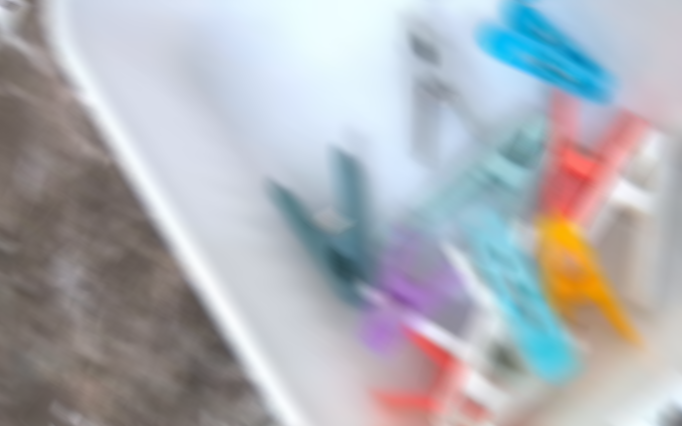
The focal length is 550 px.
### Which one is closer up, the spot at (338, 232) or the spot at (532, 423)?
the spot at (532, 423)

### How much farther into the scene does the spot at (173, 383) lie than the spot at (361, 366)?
roughly 3.7 cm

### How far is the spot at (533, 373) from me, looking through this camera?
roughly 16.9 cm

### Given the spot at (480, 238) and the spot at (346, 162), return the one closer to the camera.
the spot at (480, 238)

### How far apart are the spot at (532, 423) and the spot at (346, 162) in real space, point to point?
roughly 11.5 cm

